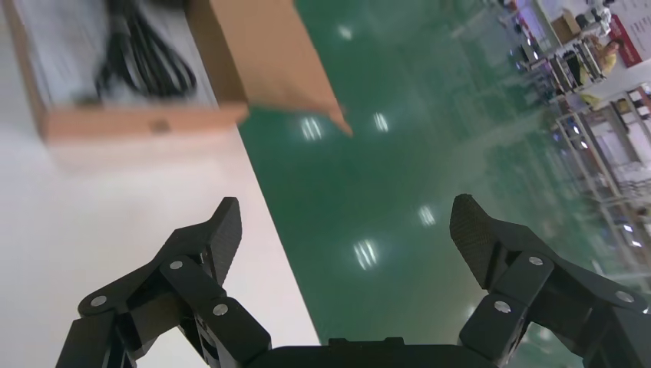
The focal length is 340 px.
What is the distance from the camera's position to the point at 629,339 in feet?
0.24

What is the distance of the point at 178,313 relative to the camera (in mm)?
100

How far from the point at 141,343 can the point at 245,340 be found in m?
0.04

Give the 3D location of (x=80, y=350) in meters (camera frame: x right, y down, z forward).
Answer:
(-0.054, 0.036, 0.073)

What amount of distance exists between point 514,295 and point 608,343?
0.02m

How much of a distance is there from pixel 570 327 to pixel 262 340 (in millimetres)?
86

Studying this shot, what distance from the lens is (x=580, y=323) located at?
0.09 metres

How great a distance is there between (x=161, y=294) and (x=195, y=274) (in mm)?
11

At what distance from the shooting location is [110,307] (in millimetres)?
85

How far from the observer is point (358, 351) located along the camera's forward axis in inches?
2.67

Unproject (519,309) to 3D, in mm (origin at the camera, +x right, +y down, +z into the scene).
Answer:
(45, 29, 79)

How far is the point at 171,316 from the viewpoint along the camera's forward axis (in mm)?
98

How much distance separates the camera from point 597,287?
0.09m

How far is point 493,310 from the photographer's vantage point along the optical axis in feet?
0.26
